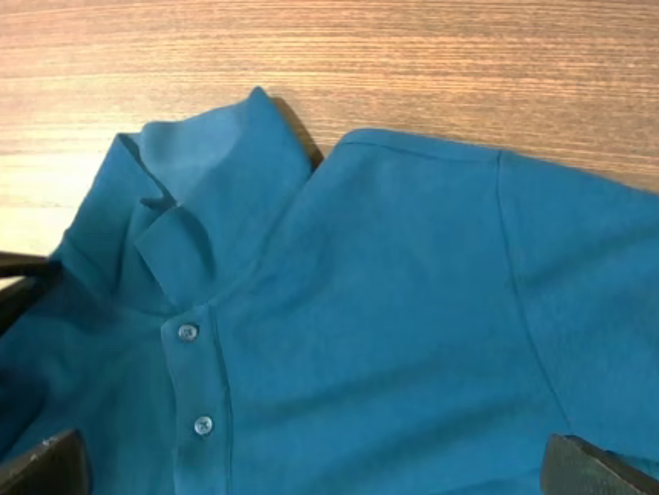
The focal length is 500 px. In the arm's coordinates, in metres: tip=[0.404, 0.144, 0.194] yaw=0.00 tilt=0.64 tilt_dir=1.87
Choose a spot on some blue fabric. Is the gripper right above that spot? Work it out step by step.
Blue fabric: at (455, 301)
Where the gripper would land: (401, 394)
Gap right in the picture ≈ 0.032 m
Gap up in the picture ≈ 0.053 m
Picture right, in the arm's axes = (cos(yaw), sin(yaw)) = (cos(0.00), sin(0.00)) = (1.000, 0.000)
Picture up, in the arm's axes = (-sin(yaw), cos(yaw)) = (0.000, 1.000)
Move = gap right · picture right + gap up · picture up = 0.032 · (1.000, 0.000) + 0.053 · (0.000, 1.000) = (0.032, 0.053) m
Goal = tip + move = (0.404, 0.144) + (0.032, 0.053) = (0.436, 0.197) m
Length of the move = √(0.032² + 0.053²) = 0.062 m
Lined up (within 0.02 m)? 0.062 ≥ 0.02, so no
